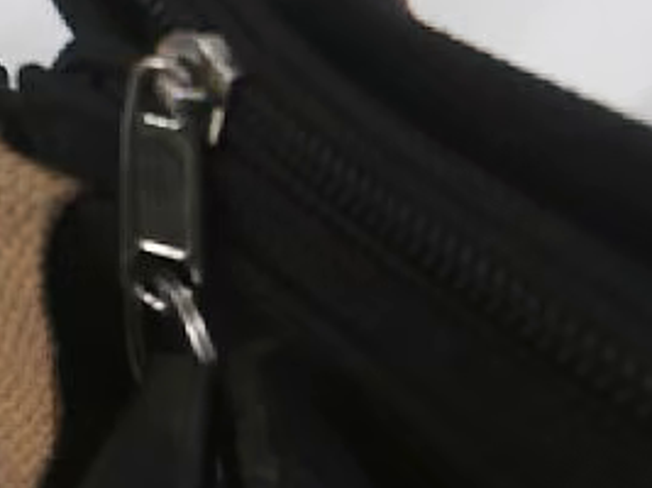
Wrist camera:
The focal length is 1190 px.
is point (157, 474) closer than 0.04 m to the camera Answer: no
Give me the direct distance from point (35, 252) to point (245, 437). Answer: 0.026 m
What's the depth to point (184, 479)? Answer: 0.093 m
how far away is point (245, 437) from the camera in this shot Answer: 0.100 m
How far does the camera sit from point (35, 252)? Answer: 0.107 m
